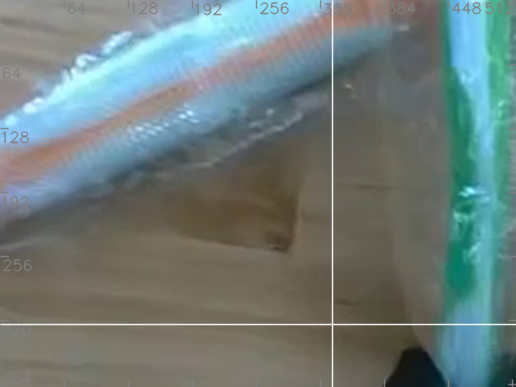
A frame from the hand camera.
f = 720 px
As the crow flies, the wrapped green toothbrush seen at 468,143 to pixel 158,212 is 45 millimeters.
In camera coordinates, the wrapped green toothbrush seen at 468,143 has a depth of 94 millimeters.
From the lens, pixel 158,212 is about 108 millimeters away.
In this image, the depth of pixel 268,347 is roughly 111 millimeters.
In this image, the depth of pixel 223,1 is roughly 99 millimeters.
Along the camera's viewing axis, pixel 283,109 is 102 millimeters out.
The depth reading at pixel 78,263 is 112 millimeters.
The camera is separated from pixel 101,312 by 114 millimeters.
